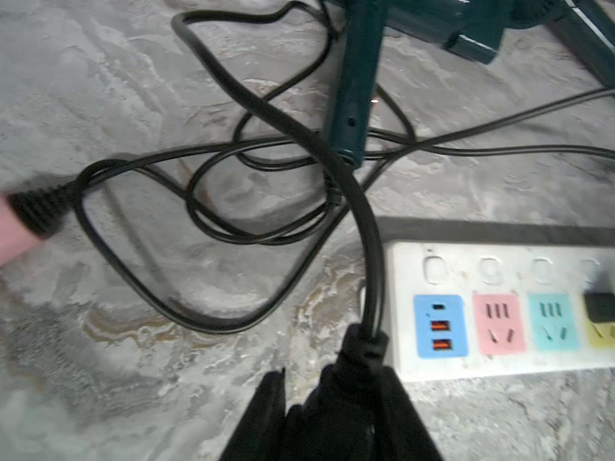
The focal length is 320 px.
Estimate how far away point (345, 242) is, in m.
0.225
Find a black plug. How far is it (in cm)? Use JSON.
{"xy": [329, 458], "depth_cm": 8.0}
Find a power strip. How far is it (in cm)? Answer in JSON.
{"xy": [486, 307], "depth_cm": 20.3}
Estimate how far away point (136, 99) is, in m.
0.220
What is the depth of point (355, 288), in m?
0.218
